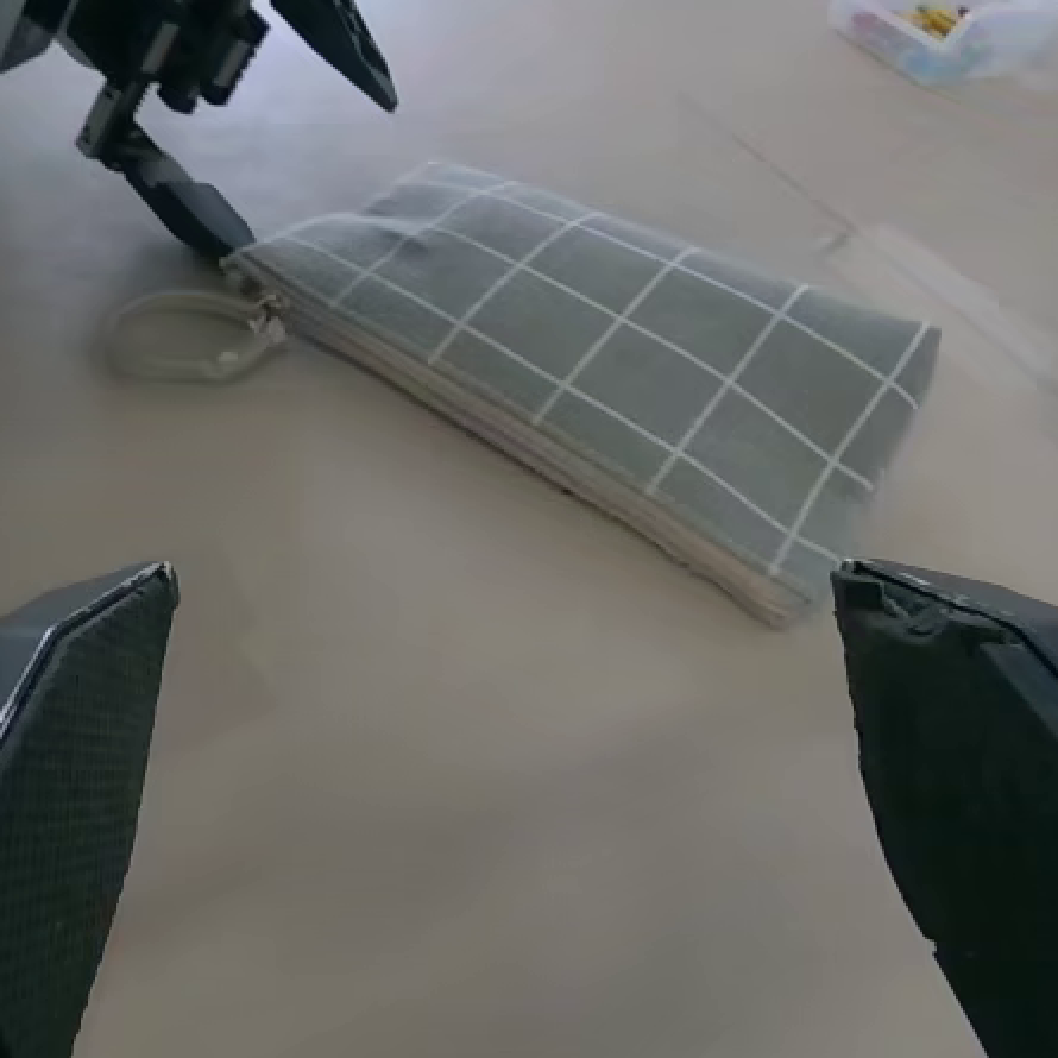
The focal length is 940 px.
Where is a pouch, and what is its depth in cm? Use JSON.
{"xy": [619, 388], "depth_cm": 30.2}
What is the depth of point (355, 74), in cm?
31.1
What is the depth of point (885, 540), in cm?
29.0
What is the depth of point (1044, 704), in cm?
6.7
